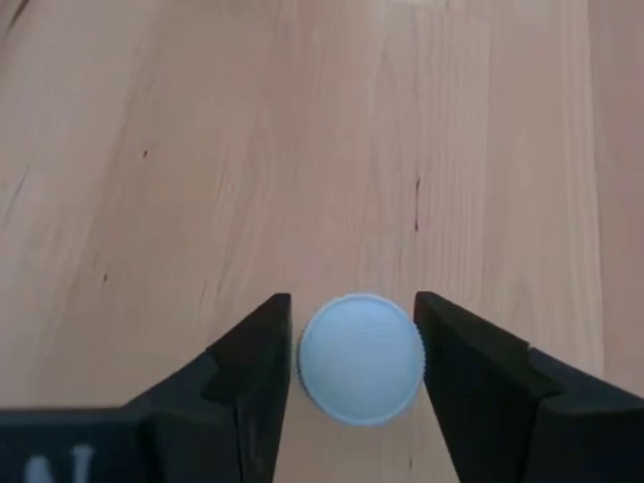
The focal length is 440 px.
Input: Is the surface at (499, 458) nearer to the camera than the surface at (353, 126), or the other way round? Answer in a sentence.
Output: Of the surface at (353, 126) and the surface at (499, 458), the one in front from the camera's view is the surface at (499, 458).
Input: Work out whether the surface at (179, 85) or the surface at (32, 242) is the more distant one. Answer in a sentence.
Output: From the camera's viewpoint, the farther of the surface at (179, 85) and the surface at (32, 242) is the surface at (179, 85).
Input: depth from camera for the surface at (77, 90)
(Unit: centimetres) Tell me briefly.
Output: The surface at (77, 90) is at a depth of 16.4 centimeters.
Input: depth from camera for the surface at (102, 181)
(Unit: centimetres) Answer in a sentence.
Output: The z-distance from the camera to the surface at (102, 181) is 15.5 centimeters.
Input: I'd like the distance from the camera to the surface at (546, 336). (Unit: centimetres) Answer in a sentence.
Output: In this image, the depth of the surface at (546, 336) is roughly 15.6 centimeters.
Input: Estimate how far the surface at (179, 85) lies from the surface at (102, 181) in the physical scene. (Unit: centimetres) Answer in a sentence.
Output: The direct distance between the surface at (102, 181) and the surface at (179, 85) works out to 4.8 centimeters.
